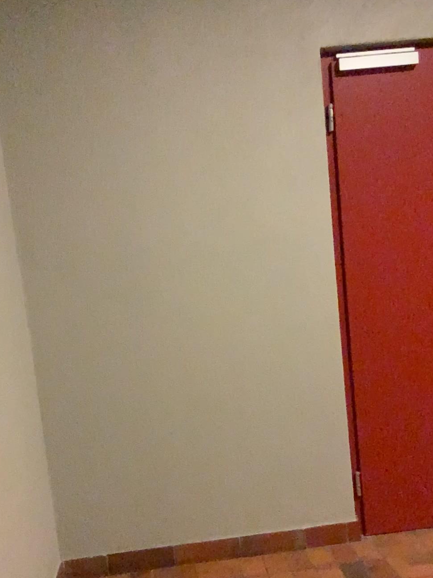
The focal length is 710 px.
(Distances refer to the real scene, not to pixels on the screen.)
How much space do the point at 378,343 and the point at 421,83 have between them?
45.2 inches

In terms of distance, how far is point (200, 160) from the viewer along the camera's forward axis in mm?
3053

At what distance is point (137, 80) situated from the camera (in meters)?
3.01

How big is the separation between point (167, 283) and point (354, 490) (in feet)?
4.25

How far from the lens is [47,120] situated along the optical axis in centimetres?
299

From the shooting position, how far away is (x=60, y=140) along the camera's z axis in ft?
9.84

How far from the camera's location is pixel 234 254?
309 cm

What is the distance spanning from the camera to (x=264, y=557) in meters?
3.10

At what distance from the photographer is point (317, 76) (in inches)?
121

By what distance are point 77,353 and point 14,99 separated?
42.8 inches

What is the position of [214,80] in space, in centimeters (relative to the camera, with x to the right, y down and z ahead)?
(-1, -87, 304)

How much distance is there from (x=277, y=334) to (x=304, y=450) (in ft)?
1.81

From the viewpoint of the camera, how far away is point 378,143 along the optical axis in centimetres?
315

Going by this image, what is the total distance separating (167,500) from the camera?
3141mm

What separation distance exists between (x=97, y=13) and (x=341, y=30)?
1.02 metres

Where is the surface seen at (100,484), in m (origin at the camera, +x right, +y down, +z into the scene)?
(-0.51, 0.87, 3.10)

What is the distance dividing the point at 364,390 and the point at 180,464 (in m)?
0.90

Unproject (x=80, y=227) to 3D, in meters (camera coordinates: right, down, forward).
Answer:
(-0.58, -0.26, 3.03)

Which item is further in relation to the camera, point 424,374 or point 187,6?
point 424,374
